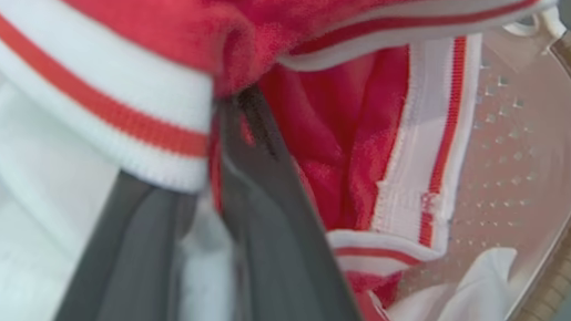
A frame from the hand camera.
**the depth at the surface at (544, 213)? In inches, please. Use a full sentence.**
The range from the camera to the surface at (544, 213) is 11.7 inches.

**In the actual world, the surface at (544, 213) is how far from the surface at (529, 75)? In inches, please. Use a full sentence.**
The Euclidean distance from the surface at (544, 213) to the surface at (529, 75) measures 2.7 inches.

**Is distance camera to the surface at (561, 161) smaller than 20 inches? (Y/N)**
Y

**How long would a straight line from the surface at (508, 135) to the surface at (561, 161) be? In inches, please. Use a full sentence.**
The distance separating the surface at (508, 135) and the surface at (561, 161) is roughly 1.4 inches.

